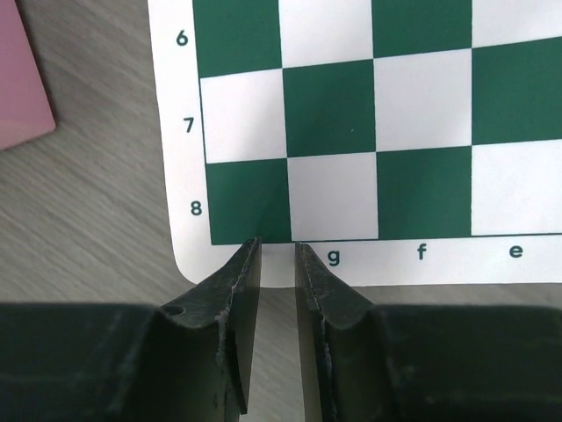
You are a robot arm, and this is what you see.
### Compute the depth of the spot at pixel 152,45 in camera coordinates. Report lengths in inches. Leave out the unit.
5.9

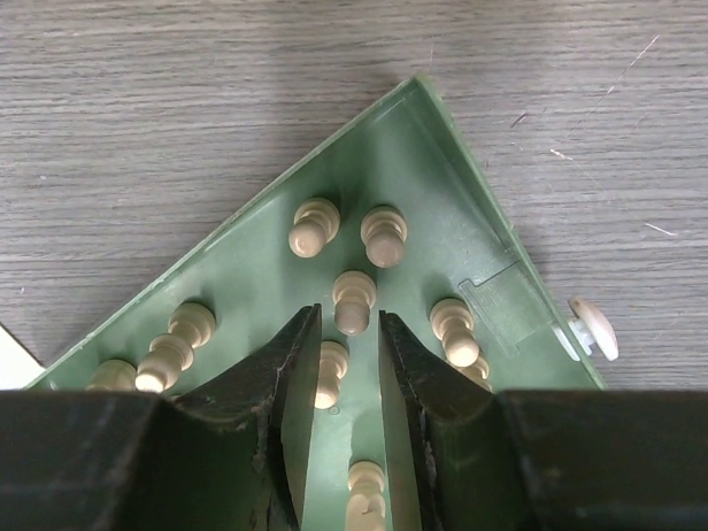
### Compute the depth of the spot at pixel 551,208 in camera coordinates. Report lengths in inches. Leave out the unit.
6.2

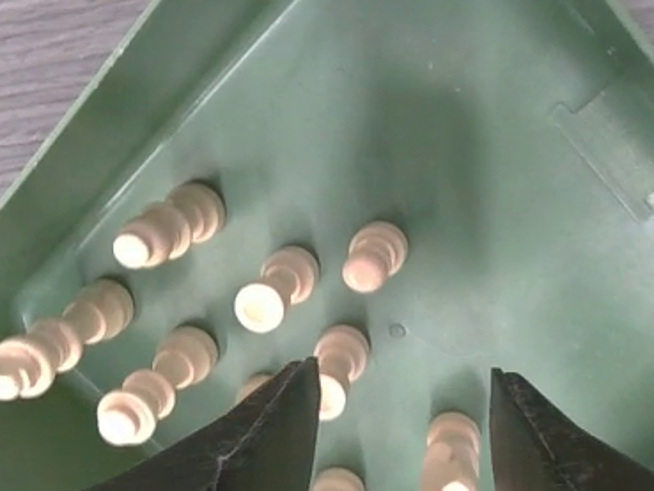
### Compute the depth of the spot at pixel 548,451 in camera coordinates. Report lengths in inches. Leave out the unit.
3.5

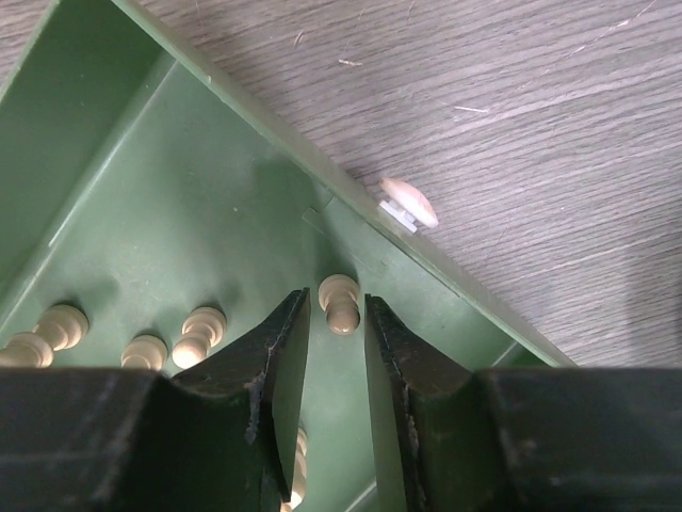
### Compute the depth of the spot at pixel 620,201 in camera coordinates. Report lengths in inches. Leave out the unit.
6.5

